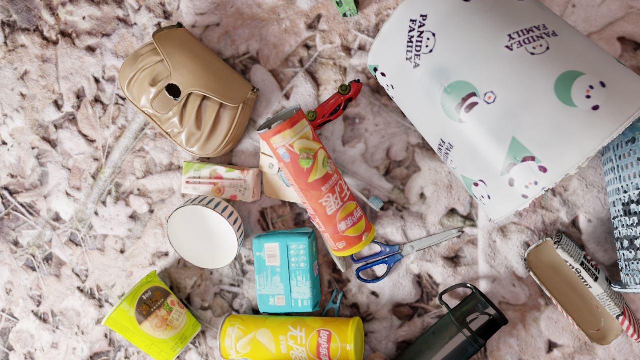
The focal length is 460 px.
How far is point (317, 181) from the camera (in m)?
0.605
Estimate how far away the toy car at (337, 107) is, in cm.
67.6
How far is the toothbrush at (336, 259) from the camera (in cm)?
69.1
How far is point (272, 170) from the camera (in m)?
0.681
